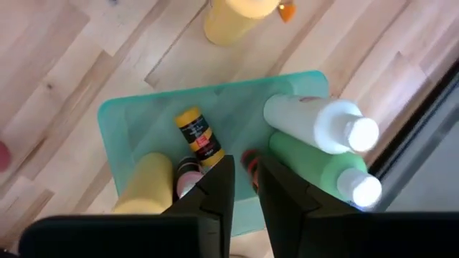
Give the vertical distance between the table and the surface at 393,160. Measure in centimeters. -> 1.6 cm
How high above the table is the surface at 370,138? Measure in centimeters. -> 16.5 cm
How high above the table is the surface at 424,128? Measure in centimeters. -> 1.6 cm
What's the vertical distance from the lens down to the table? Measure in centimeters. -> 31.5 cm
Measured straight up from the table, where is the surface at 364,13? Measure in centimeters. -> 0.0 cm
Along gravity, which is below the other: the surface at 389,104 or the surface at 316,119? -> the surface at 389,104
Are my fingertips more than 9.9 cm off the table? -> yes
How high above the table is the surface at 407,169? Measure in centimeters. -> 1.7 cm
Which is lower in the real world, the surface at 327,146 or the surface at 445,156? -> the surface at 445,156
